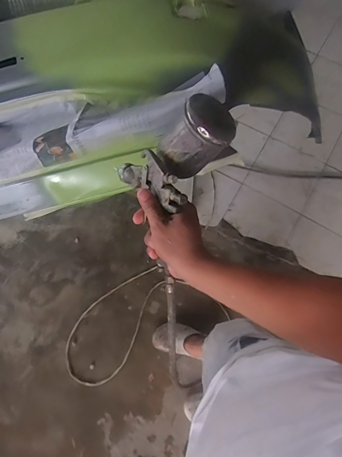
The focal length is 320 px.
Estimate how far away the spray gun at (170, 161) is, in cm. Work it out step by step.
Opposite edges: (131, 188), (218, 100)
Real size: about 16.6 cm
Apparent size = sqrt((218 - 131)^2 + (188 - 100)^2) = 124 px
Depth = focal length * real size / apparent size = 320 * 16.6 / 124 = 42.8 cm
